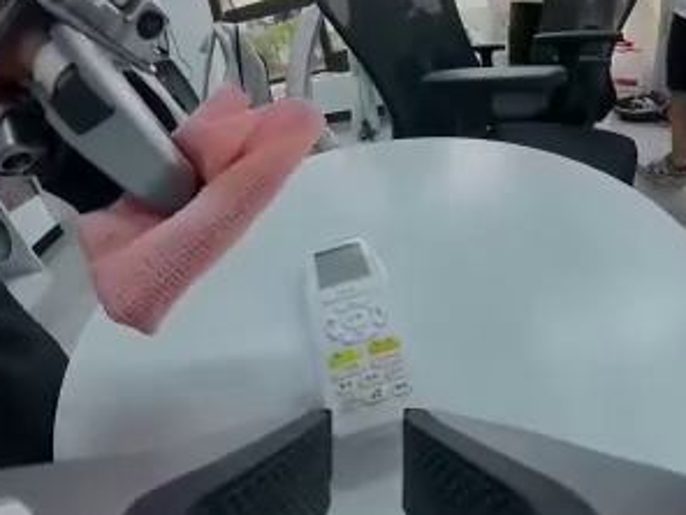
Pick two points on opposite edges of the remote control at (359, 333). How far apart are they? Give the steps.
True size ≈ 4.6 cm
Edges: (314, 343), (394, 327)
Size in pixels = √((394 - 314)² + (343 - 327)²) = 82 px
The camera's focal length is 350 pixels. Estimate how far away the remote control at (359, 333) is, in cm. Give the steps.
Depth = focal length × true size / size in pixels = 350 × 4.6 / 82 = 19.6 cm
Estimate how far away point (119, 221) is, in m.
0.133
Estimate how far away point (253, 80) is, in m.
0.994
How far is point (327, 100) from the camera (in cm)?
291.4
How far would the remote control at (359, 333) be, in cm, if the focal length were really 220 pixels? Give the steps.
Depth = focal length × true size / size in pixels = 220 × 4.6 / 82 = 12.3 cm
